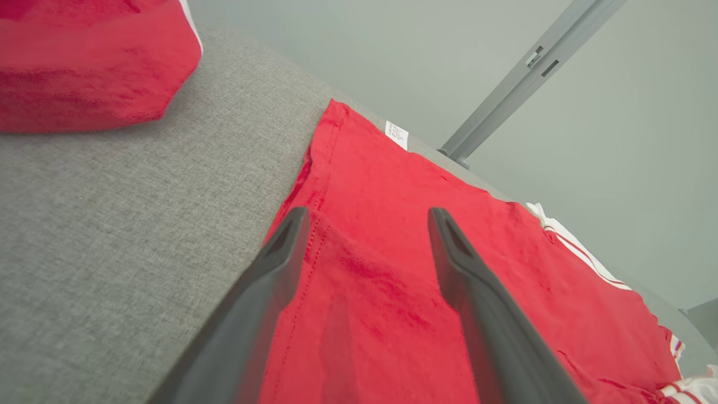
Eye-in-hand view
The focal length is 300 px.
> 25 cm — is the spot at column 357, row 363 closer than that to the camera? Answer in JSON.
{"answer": true}
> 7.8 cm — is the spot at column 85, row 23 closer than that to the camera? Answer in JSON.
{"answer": false}
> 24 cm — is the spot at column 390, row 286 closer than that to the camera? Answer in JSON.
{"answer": true}
